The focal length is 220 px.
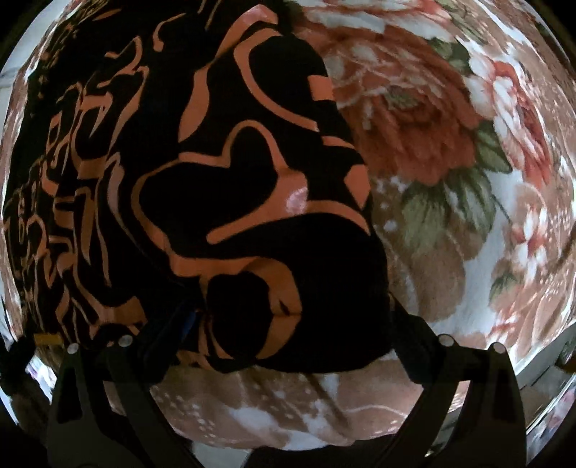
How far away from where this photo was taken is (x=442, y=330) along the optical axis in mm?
117
